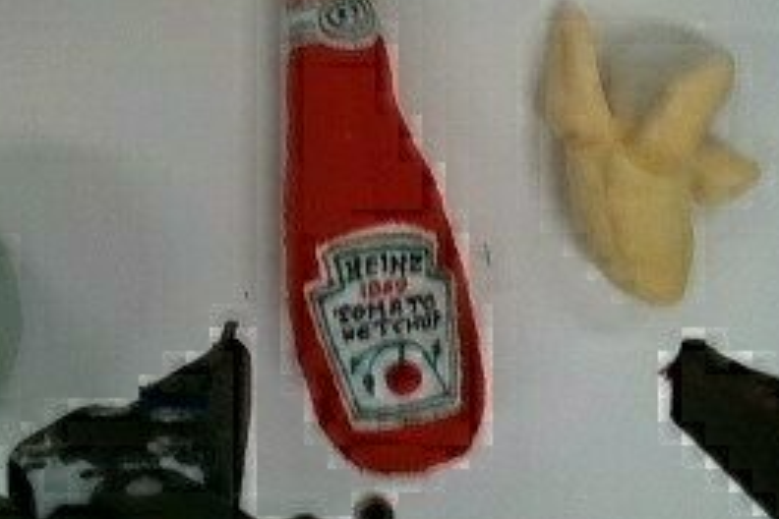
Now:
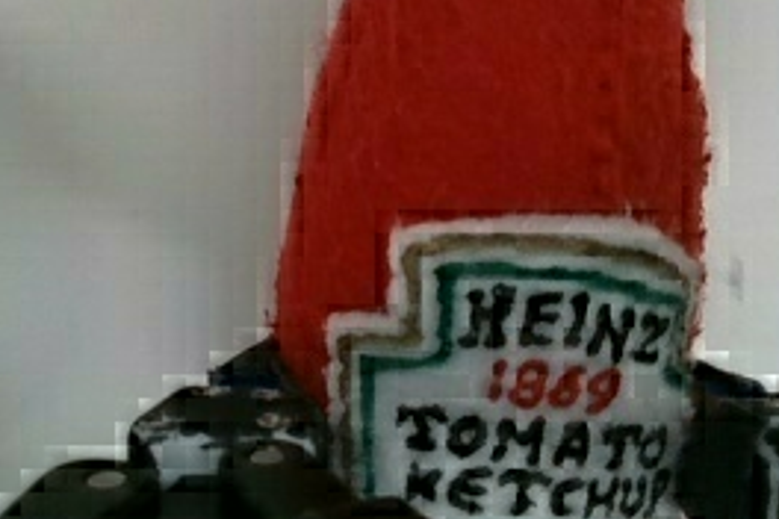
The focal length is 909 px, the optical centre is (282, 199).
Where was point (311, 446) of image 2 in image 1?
on the gripper
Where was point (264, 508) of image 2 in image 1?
on the gripper
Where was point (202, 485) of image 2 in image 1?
on the gripper
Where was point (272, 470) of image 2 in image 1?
on the gripper
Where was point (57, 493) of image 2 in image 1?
on the gripper
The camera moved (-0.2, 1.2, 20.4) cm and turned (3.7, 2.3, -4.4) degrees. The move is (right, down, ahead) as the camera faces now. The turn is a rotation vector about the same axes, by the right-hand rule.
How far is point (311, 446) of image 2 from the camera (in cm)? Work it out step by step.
Match in image 1: it moves with the camera, so can't triangulate
Depth by eye ≈ 11.5 cm
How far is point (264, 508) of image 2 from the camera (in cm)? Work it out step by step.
Match in image 1: it moves with the camera, so can't triangulate
Depth by eye ≈ 9.8 cm
